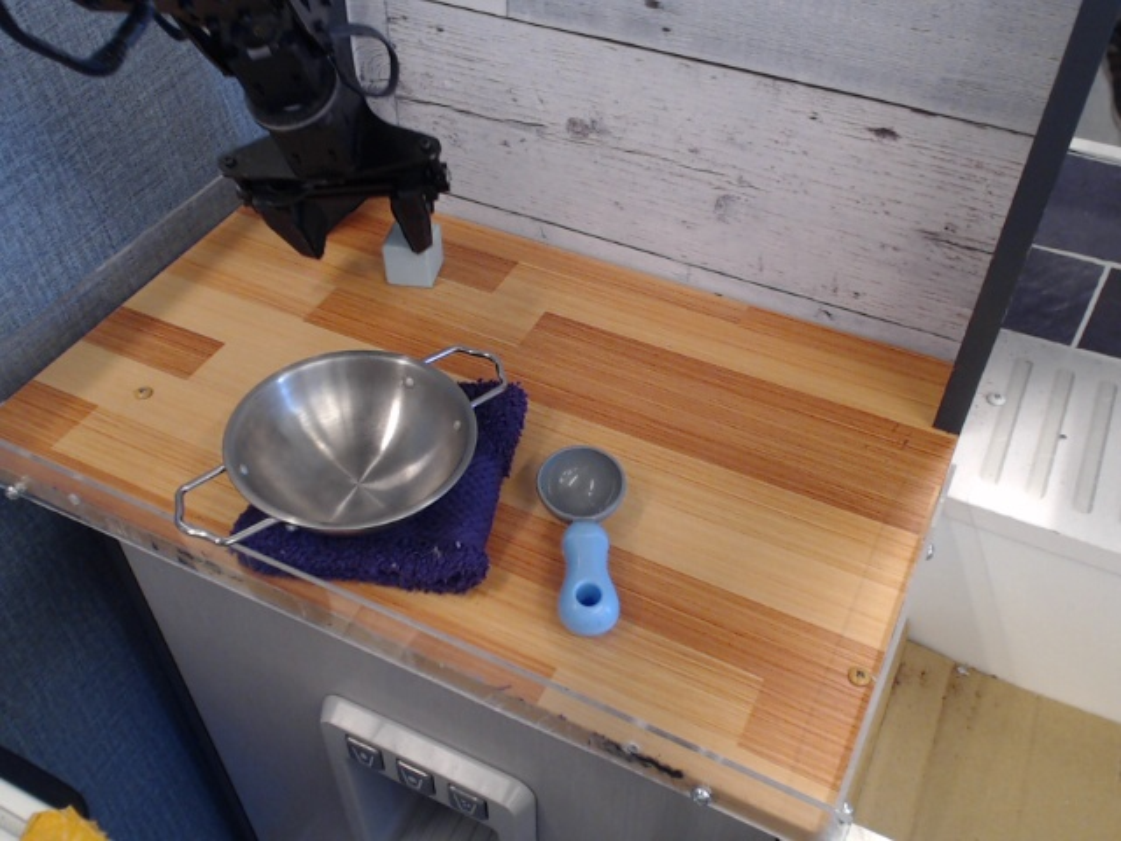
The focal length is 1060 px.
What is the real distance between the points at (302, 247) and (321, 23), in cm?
13.8
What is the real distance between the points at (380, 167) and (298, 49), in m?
0.08
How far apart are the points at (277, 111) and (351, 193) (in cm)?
7.0
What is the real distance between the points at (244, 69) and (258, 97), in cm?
1.6
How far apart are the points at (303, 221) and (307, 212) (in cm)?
0.7
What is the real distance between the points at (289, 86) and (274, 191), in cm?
8.0
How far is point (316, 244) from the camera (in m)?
0.53
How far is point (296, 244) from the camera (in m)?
0.52
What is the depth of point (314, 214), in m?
0.53
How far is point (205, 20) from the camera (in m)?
0.37
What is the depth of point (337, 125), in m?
0.45
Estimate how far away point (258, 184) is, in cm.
49.0
